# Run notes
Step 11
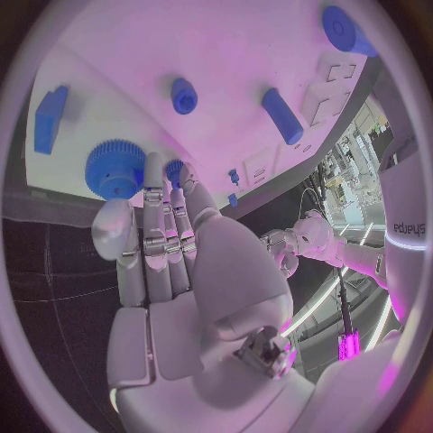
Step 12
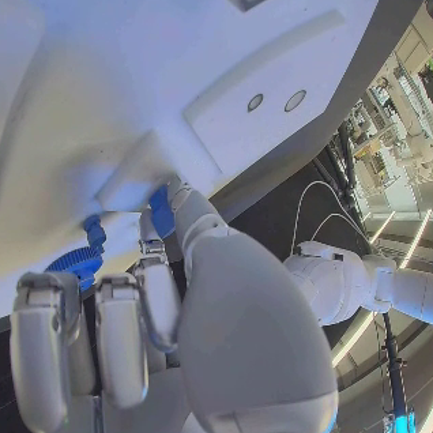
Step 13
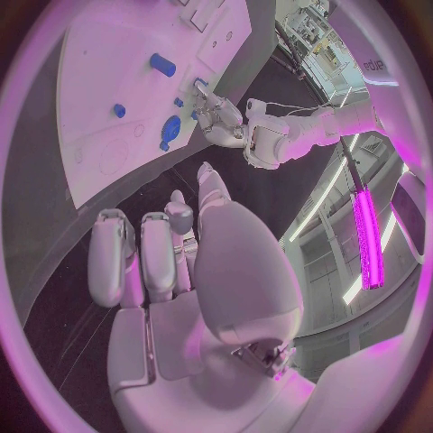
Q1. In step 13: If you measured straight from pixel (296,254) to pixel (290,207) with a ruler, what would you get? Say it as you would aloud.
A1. One hundred forty-three centimetres

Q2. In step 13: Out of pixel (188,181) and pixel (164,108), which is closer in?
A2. Pixel (164,108)

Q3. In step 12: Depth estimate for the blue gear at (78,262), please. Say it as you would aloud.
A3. Twelve centimetres

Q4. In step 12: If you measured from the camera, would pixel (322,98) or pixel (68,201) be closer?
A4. Pixel (68,201)

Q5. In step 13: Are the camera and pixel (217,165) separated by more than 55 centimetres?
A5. Yes

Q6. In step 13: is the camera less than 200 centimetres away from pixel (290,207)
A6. Yes

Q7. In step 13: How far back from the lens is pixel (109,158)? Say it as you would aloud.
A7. Sixteen centimetres

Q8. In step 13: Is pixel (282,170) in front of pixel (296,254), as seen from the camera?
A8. Yes

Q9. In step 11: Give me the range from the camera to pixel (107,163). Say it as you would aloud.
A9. Seven centimetres

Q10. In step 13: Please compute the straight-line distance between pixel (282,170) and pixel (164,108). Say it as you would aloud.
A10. One hundred twelve centimetres

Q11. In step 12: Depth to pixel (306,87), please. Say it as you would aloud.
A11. Thirteen centimetres

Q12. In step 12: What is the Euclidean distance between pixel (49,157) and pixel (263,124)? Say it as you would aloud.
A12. Fifteen centimetres

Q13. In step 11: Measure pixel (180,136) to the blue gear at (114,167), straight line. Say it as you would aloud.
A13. Six centimetres

